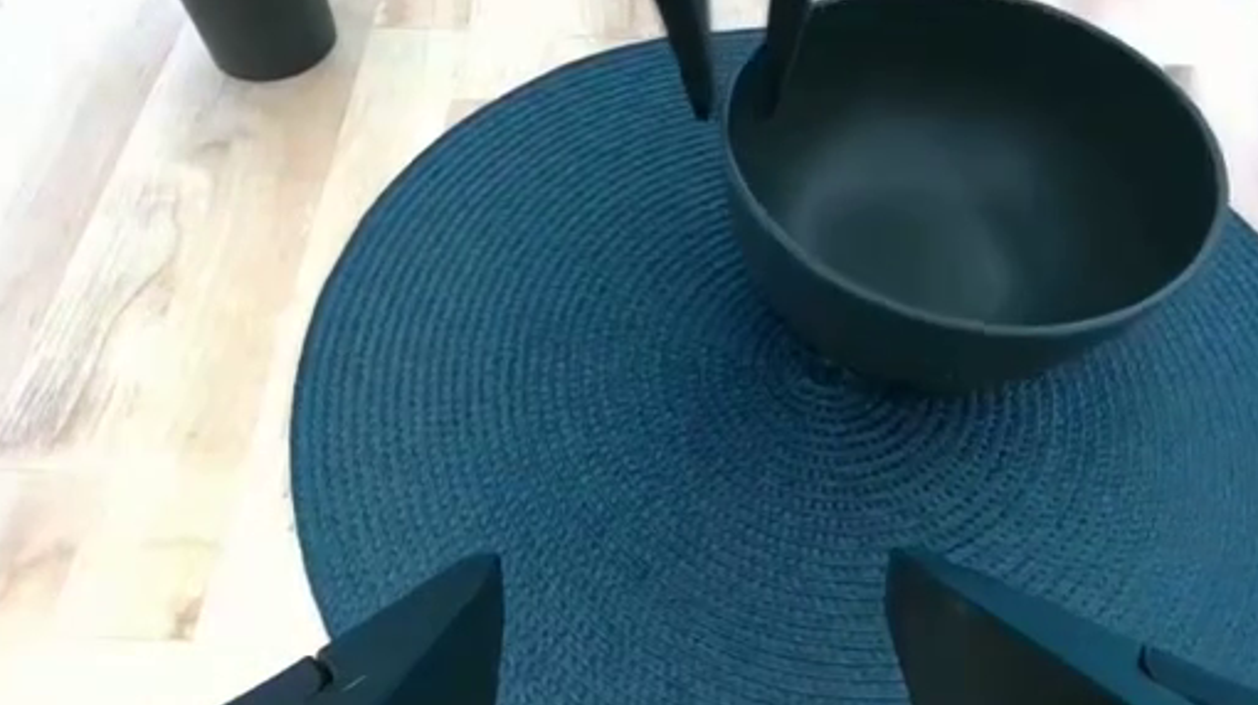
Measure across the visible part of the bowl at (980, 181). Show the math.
Actual span ≈ 14.6 cm
Edge pixels: (739, 235), (1203, 119)
Span in pixels = sqrt((1203 - 739)^2 + (235 - 119)^2) = 478 px
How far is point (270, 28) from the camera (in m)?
0.352
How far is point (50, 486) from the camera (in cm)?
27.3
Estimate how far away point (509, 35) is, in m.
0.387
